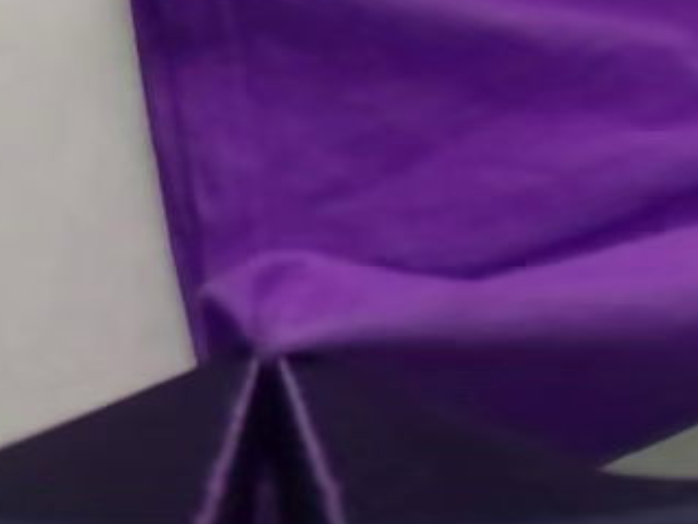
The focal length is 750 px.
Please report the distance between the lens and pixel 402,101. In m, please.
0.248
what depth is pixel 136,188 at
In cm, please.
24.5
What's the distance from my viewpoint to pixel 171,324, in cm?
24.8
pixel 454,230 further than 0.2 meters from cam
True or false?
true
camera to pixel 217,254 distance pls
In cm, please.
23.9
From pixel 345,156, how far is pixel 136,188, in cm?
7.1
